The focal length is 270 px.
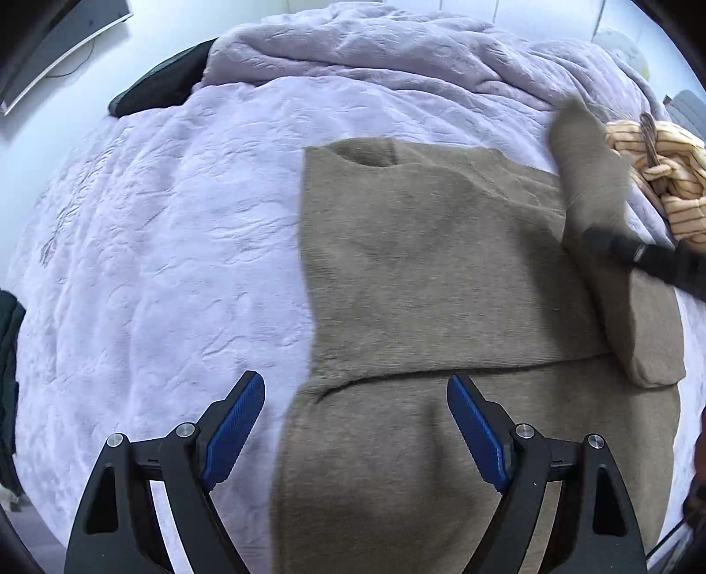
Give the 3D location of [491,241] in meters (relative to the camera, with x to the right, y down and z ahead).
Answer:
(0.095, -0.040, 0.165)

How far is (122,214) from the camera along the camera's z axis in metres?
0.178

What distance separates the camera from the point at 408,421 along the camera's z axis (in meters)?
0.126

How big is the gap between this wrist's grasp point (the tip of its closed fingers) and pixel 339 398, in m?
0.016

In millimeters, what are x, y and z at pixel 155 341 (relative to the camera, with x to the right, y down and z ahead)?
(-129, 27, 145)

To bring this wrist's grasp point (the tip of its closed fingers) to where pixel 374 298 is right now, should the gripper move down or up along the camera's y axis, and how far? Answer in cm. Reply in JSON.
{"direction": "up", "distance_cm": 3.5}

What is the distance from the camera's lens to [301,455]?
121mm

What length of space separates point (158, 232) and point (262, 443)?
0.175m

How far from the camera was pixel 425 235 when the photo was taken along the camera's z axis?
0.520 ft

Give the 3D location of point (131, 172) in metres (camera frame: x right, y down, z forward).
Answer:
(-0.228, -0.132, 0.192)

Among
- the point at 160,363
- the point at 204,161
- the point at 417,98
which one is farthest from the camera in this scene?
the point at 417,98

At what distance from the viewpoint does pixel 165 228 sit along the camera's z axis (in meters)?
0.176

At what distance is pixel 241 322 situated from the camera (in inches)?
5.93

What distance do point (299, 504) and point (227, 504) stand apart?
45mm

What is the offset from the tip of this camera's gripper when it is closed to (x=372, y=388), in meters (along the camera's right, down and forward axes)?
(0.011, 0.010, 0.001)

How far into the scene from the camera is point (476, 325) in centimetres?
14.0

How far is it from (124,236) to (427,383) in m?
0.258

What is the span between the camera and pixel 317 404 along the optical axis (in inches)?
5.18

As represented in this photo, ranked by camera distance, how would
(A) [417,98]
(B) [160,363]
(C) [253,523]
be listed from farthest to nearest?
(A) [417,98]
(B) [160,363]
(C) [253,523]

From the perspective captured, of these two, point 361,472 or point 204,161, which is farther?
point 204,161

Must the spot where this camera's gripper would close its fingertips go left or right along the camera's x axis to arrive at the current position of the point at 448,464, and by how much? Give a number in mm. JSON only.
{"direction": "right", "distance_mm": 50}

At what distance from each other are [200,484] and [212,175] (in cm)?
22.4

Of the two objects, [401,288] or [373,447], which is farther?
[401,288]

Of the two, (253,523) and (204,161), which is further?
(204,161)

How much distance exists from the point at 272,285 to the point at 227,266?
36mm

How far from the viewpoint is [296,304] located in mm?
156

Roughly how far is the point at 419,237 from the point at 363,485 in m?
0.140
